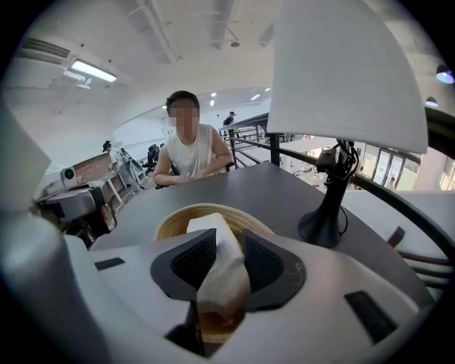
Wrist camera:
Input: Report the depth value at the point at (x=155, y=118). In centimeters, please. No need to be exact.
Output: 389
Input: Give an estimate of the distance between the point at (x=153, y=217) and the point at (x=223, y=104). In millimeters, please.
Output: 4693
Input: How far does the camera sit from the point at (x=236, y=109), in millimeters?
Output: 3988
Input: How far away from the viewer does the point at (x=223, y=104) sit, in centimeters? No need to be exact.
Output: 380
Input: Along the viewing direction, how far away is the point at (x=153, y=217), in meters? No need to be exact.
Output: 0.33
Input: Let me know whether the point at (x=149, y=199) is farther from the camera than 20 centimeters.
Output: yes
